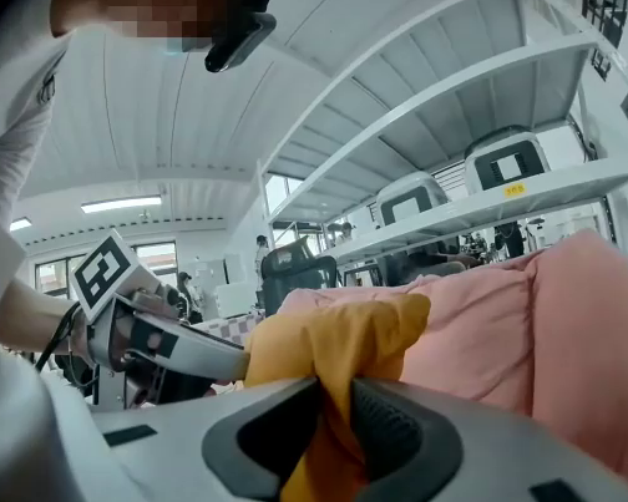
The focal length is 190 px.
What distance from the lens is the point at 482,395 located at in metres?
0.144

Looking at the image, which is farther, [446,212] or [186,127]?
[186,127]

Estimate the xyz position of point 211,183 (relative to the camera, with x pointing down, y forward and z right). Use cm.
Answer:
(-114.7, 296.8, -170.8)

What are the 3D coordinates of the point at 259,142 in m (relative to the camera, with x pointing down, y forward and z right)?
(-1.549, 2.547, -0.780)

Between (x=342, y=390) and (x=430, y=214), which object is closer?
(x=342, y=390)

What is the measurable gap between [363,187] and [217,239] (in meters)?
3.884

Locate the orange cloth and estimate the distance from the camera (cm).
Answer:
[343, 334], 10.4 cm

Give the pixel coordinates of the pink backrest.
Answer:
(517,320)

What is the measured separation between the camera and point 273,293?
1.048 meters

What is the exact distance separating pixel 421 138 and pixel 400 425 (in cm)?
110.1

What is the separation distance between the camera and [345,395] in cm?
8.8

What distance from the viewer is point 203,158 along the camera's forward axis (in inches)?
98.88

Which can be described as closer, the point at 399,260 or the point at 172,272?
the point at 399,260

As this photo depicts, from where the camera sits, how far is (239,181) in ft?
9.838

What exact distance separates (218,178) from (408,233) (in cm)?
300.4

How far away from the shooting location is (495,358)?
0.508ft

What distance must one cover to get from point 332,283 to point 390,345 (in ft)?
2.563

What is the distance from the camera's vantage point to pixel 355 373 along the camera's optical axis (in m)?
0.091

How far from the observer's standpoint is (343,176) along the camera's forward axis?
1.089m
